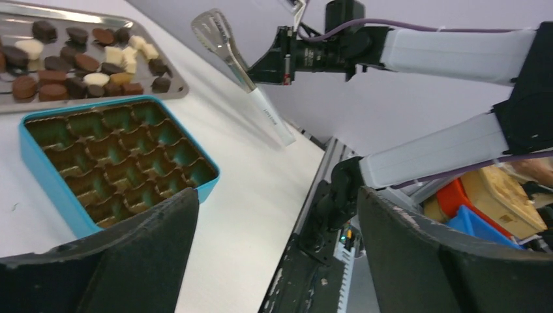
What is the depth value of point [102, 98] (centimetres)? Roughly 44.6cm.
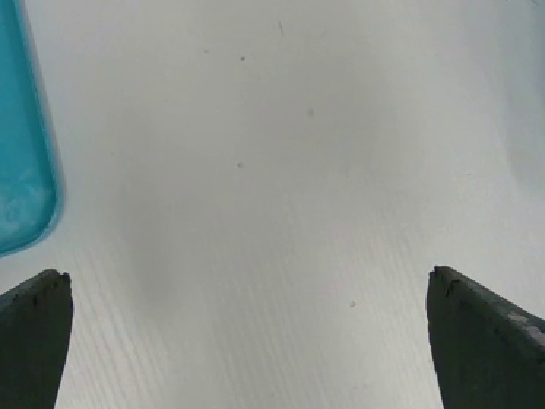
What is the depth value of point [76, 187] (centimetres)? Roughly 29.8cm.
